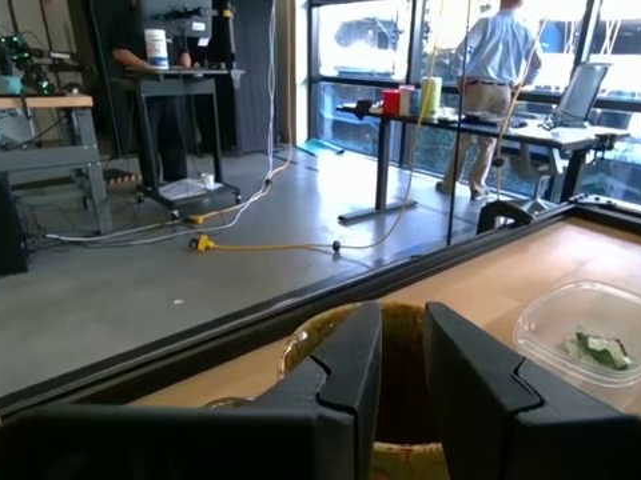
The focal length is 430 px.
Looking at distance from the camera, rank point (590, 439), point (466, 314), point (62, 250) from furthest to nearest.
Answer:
point (62, 250), point (466, 314), point (590, 439)

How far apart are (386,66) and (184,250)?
2.40 meters

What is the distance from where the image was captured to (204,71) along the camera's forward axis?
8.826 ft

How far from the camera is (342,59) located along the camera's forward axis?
13.161 feet

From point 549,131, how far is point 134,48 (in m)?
2.40

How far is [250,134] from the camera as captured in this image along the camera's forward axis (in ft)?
13.00

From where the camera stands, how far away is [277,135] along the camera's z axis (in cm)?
420.7

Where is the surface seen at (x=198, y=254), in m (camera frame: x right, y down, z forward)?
(-0.630, 0.073, 2.294)

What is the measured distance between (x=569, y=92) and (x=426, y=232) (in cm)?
108.2

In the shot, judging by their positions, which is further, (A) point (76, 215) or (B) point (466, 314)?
(A) point (76, 215)

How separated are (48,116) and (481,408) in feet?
9.98

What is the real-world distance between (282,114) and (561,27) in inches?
95.57

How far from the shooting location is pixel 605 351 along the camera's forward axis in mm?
341

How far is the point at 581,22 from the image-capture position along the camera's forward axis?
251.4cm

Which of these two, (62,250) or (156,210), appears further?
(156,210)

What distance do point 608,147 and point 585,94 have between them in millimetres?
447

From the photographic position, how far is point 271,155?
3.89 metres

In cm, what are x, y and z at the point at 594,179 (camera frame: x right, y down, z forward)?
(178.2, -39.6, 267.6)

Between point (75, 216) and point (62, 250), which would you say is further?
point (75, 216)

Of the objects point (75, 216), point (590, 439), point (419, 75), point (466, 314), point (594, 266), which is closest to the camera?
point (590, 439)

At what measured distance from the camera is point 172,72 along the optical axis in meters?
2.57

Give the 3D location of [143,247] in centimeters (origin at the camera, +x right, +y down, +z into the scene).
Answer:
(-94.7, 4.0, 239.4)

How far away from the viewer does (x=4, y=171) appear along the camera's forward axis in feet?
7.26
